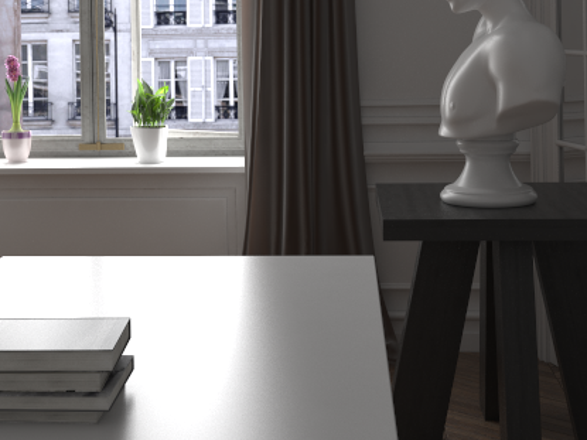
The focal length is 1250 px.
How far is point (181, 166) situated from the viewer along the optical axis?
5310 mm

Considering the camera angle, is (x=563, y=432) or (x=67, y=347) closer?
(x=67, y=347)

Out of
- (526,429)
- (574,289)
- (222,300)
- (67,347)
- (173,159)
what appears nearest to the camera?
(67,347)

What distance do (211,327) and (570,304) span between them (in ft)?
5.96

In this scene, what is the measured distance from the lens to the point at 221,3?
8.40 m

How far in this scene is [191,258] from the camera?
3.03m

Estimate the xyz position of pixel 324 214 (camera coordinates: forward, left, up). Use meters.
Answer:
(4.86, -0.12, 0.02)

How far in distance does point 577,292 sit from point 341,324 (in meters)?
1.69

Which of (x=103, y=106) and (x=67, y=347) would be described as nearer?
(x=67, y=347)

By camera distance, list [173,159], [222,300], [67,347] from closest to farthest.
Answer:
[67,347], [222,300], [173,159]

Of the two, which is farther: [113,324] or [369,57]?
[369,57]

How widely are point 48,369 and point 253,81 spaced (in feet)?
10.0

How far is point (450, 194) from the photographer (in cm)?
379

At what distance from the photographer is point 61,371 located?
1824 millimetres

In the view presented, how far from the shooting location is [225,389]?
199 cm

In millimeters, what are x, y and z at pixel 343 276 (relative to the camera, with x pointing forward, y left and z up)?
(2804, -108, -120)

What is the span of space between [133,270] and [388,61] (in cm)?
227

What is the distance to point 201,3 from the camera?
8.41m

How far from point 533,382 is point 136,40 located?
3.10 metres

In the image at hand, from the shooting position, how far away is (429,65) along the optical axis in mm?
4899

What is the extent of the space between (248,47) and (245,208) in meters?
0.84

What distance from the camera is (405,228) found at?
355 centimetres

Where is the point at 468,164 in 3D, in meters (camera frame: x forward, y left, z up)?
(3.81, -0.53, 0.17)
